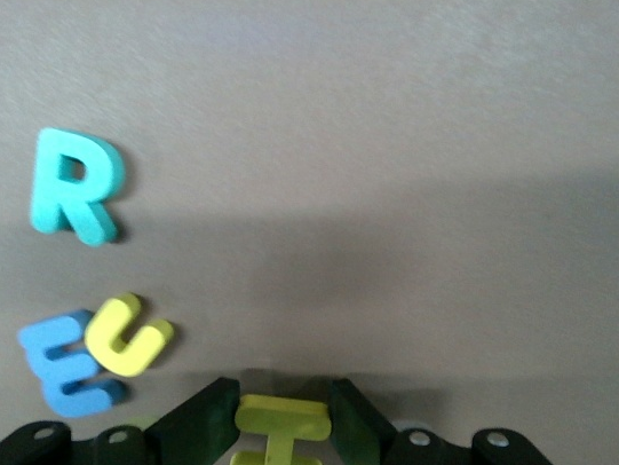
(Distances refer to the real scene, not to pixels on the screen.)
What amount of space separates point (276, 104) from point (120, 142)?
0.052m

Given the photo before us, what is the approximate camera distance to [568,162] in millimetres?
129

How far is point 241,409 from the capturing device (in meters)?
0.137

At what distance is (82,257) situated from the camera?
0.151 m

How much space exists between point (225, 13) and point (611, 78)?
11.2 centimetres

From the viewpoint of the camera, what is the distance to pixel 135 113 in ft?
0.457

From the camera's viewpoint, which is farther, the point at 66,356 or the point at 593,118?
the point at 66,356

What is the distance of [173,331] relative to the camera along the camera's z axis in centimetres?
15.3

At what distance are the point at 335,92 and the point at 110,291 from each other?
0.329 ft

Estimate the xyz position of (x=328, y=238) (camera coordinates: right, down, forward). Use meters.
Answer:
(0.006, 0.002, 0.141)

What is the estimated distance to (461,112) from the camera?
129 millimetres

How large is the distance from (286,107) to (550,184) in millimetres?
82

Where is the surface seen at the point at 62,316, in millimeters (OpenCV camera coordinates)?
(-84, 28, 149)

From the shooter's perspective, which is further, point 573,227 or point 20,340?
point 20,340

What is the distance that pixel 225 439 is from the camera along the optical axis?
0.139m

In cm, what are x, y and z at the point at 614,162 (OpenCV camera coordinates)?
(8.9, -2.0, 12.8)

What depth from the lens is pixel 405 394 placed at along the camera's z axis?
148 mm

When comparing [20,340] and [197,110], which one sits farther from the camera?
[20,340]

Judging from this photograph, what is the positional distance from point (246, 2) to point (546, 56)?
8.7 cm

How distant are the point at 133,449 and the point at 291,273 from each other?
0.067 meters

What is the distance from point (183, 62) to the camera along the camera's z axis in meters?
0.135
